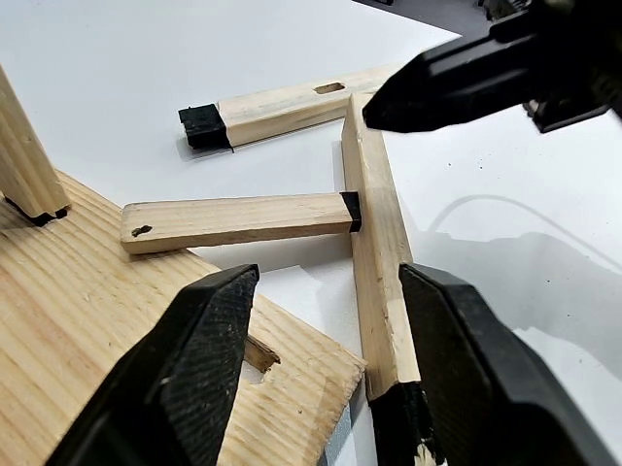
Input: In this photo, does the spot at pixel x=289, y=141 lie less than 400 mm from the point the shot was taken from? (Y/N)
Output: Y.
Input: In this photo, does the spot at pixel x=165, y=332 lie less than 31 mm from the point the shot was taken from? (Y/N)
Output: N.
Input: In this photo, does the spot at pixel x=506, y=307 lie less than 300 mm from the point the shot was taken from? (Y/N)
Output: Y.
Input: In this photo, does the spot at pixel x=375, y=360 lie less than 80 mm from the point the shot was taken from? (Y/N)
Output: N.
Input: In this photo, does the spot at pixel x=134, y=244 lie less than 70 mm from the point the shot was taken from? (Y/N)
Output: N.
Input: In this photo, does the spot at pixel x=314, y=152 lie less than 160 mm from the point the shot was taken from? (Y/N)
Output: N.
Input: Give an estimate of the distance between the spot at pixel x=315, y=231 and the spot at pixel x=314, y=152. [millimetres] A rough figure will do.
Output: 111
